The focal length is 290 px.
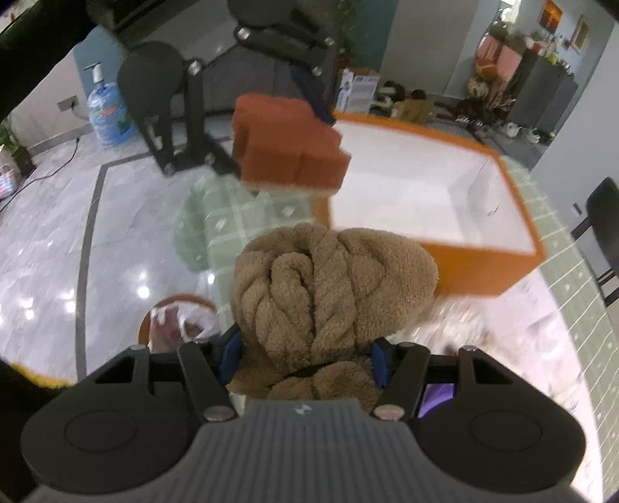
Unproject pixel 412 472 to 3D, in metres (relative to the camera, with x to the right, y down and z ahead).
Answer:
(0.018, 0.036, 0.037)

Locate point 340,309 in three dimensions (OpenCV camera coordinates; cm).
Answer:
(1.4, 2.0, 11.8)

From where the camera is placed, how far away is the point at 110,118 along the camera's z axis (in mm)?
1351

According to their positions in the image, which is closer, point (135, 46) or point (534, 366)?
point (135, 46)

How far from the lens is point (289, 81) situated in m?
1.54

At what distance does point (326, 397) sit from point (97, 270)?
139.8cm

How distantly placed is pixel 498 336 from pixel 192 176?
149.3 cm

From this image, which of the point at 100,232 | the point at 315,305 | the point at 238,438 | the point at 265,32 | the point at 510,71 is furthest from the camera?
the point at 510,71

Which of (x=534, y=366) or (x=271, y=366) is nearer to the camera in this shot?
(x=271, y=366)

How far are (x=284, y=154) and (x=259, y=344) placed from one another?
10.7 cm

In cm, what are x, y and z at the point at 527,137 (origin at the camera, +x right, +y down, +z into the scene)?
(243.5, -136.3, 229.3)

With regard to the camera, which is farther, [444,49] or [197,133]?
[444,49]

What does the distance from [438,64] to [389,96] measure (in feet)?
2.31

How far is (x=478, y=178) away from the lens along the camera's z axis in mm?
426

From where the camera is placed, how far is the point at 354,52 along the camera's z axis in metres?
1.54

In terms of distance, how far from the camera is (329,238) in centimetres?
13.9

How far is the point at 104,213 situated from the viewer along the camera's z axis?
125.3 cm

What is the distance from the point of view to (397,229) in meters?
0.41

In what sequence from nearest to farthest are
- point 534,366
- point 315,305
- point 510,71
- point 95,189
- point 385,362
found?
point 385,362 → point 315,305 → point 534,366 → point 95,189 → point 510,71

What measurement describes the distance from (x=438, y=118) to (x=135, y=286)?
2418 millimetres

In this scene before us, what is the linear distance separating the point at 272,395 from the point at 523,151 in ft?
10.27

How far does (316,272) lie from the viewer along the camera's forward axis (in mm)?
128

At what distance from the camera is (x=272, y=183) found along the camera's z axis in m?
0.17
